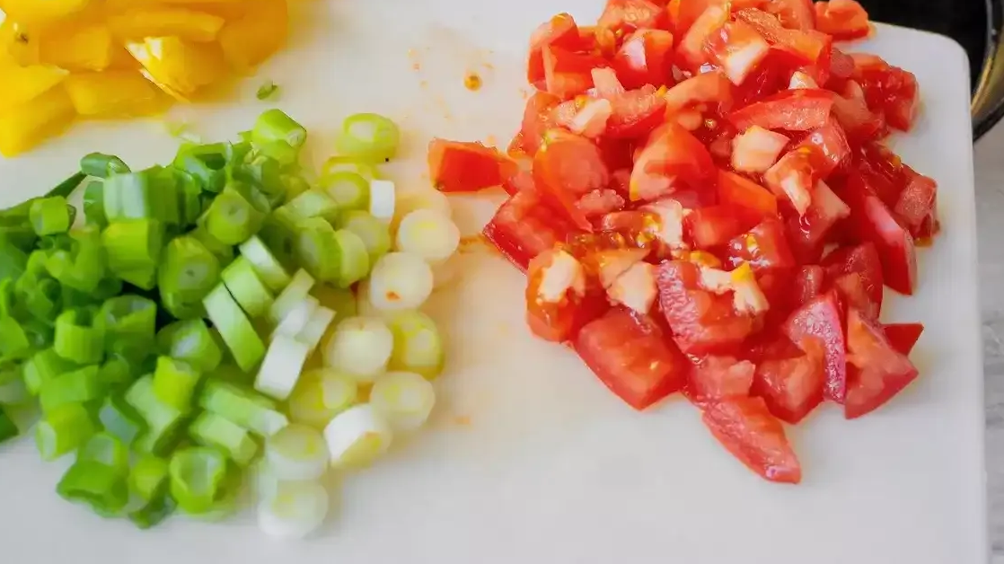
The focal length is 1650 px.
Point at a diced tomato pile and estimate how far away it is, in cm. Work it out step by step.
Pixel: (714, 205)
Edge pixels: (601, 19), (847, 415)
Apparent size = √((847 - 601)² + (415 - 19)²) = 466 px
Actual size ≈ 12.1 cm
Depth = focal length × actual size / apparent size = 1650 × 12.1 / 466 = 42.8 cm
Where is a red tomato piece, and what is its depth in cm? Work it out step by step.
Pixel: (630, 358)
Edge pixels: (585, 326), (674, 391)
Apparent size = √((674 - 585)² + (391 - 326)²) = 110 px
Actual size ≈ 2.8 cm
Depth = focal length × actual size / apparent size = 1650 × 2.8 / 110 = 42.0 cm
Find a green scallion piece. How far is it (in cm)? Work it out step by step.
Pixel: (234, 329)
Edge pixels: (211, 289), (256, 365)
Apparent size = √((256 - 211)² + (365 - 289)²) = 88 px
Actual size ≈ 2.1 cm
Depth = focal length × actual size / apparent size = 1650 × 2.1 / 88 = 39.4 cm
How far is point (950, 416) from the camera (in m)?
0.420
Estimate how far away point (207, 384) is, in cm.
40.1
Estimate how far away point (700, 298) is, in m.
0.412
